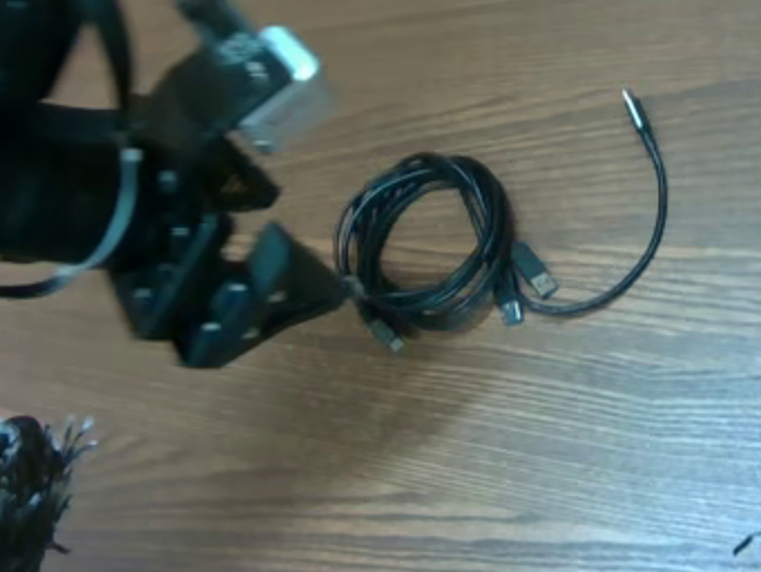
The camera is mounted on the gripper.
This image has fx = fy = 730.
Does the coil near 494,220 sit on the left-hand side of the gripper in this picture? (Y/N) N
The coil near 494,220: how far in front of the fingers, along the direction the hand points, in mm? Around 354 mm to go.
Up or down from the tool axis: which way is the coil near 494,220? Move the gripper down.
